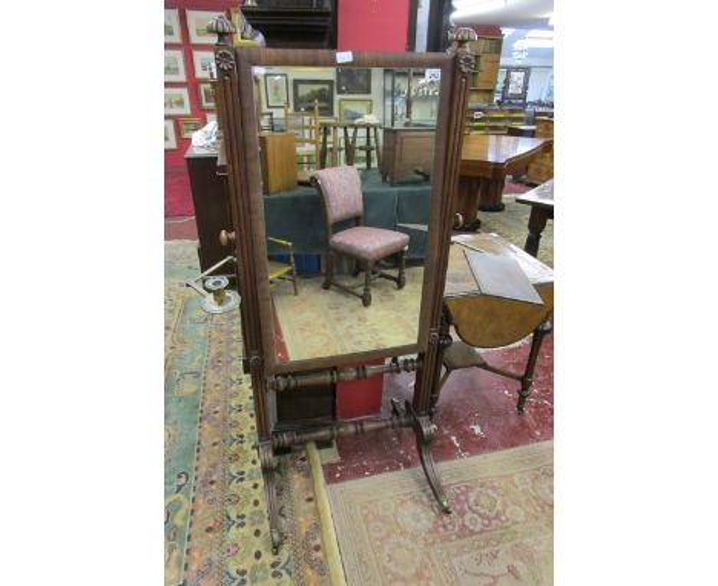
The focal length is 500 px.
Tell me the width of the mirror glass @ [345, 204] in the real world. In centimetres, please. roughly 51.9 centimetres
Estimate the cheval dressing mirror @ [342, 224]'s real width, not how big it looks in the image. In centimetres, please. roughly 67.1 centimetres
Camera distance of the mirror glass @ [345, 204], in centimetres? roughly 158.4 centimetres
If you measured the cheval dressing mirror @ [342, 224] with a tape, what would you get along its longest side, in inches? roughly 60.1 inches
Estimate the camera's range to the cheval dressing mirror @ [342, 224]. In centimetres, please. roughly 160.3 centimetres
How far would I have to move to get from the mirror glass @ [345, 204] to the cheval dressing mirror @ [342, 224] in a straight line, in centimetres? roughly 6.4 centimetres
